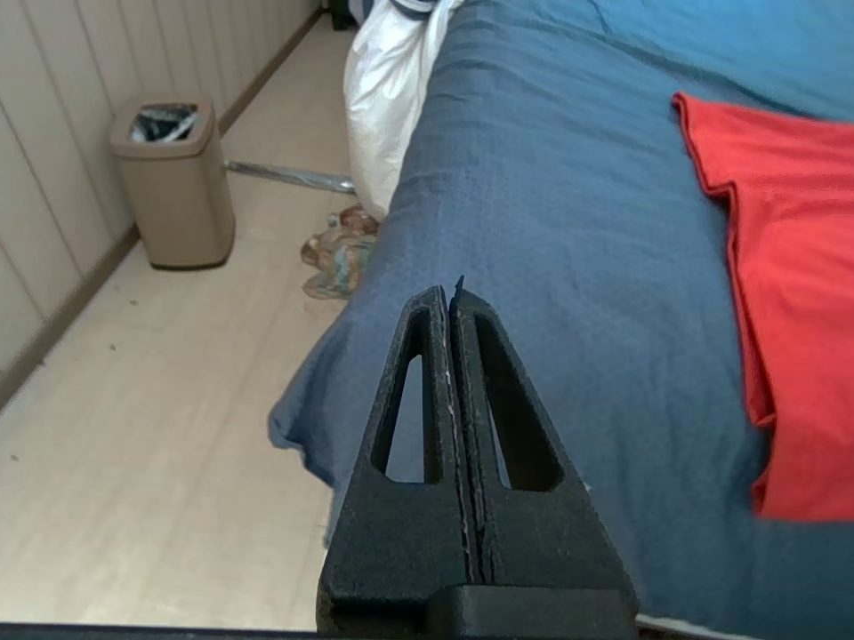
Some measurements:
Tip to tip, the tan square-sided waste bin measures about 326 mm.
